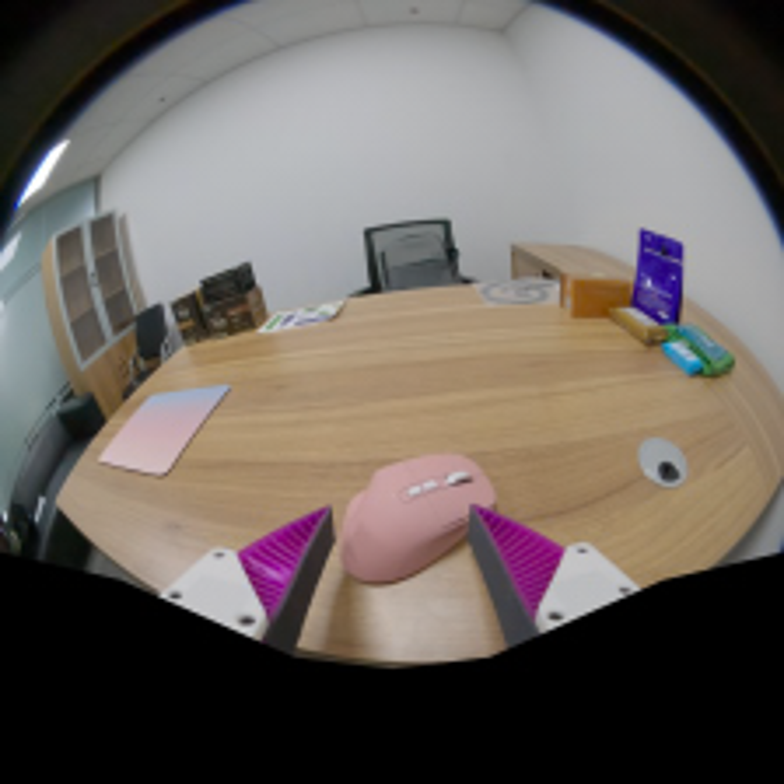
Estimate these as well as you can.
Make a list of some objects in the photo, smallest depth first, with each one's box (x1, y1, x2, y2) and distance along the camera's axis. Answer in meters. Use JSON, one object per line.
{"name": "pink computer mouse", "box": [340, 455, 497, 581], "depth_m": 0.187}
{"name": "pink mouse pad", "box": [98, 385, 228, 476], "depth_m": 0.371}
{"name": "brown cardboard box", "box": [560, 276, 634, 318], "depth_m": 0.466}
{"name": "brown cardboard box", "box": [203, 287, 266, 336], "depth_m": 0.685}
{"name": "brown cardboard box", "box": [172, 290, 206, 329], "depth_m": 0.688}
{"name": "brown cardboard box", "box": [178, 322, 210, 346], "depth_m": 0.729}
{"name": "black mesh office chair", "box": [354, 220, 476, 298], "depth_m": 1.248}
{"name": "black mesh office chair", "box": [122, 304, 172, 399], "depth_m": 1.719}

